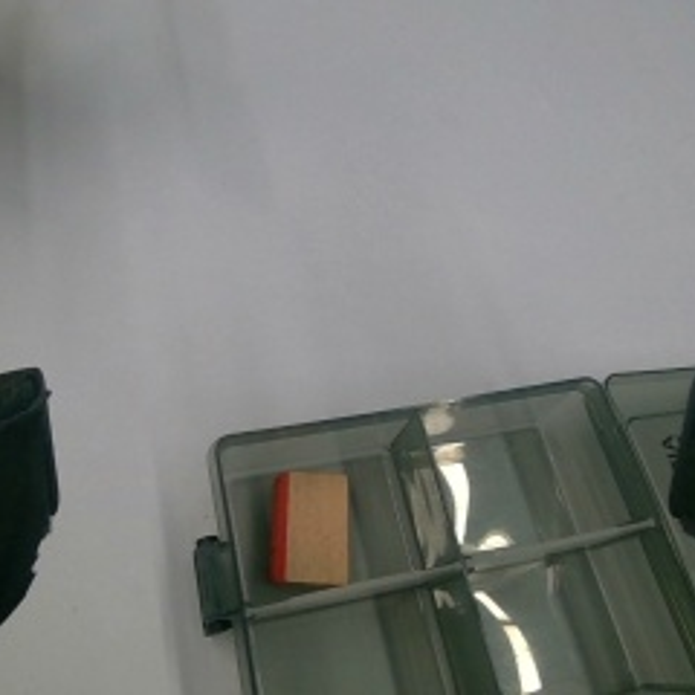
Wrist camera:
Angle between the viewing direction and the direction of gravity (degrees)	28
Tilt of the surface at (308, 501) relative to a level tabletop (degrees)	5
